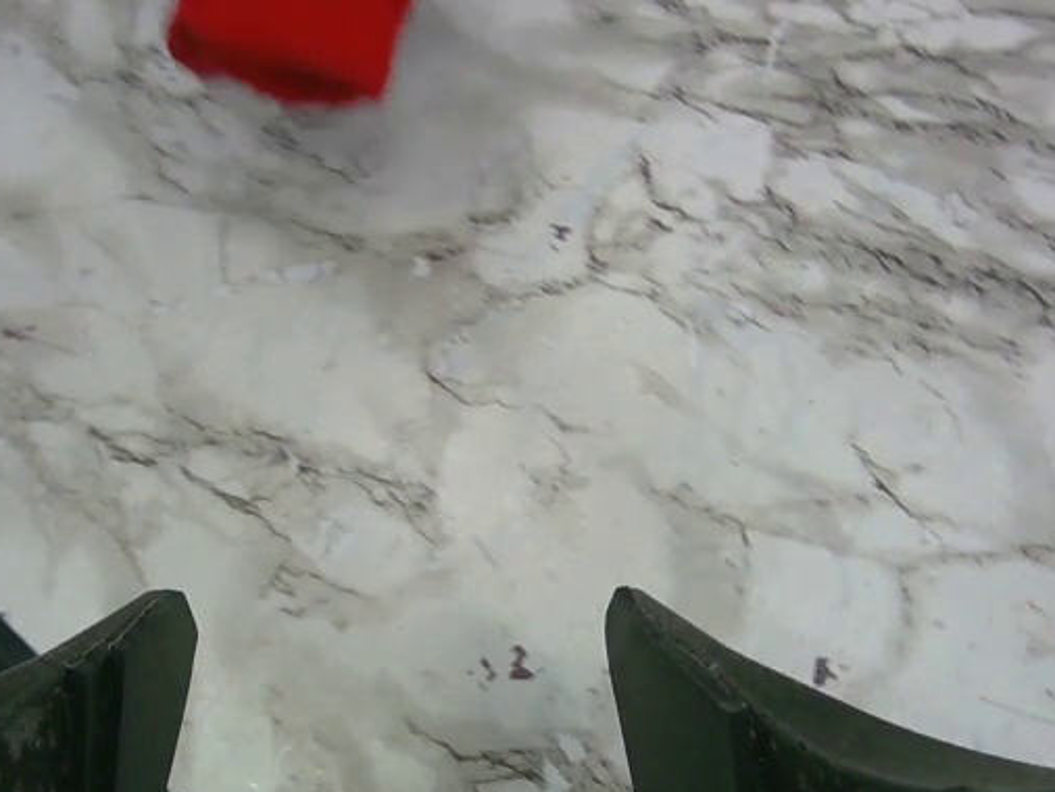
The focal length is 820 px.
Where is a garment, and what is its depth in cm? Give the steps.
Location: (297, 51)
Opposite edges: (172, 53), (393, 53)
Size in the image = 393 - 172 = 221 px
Real size ~ 5.7 cm
Distance from the camera = focal length * real size / size in the image = 820 * 5.7 / 221 = 21.1 cm
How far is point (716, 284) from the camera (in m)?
0.25
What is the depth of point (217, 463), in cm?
26.7
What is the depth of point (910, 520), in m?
0.22
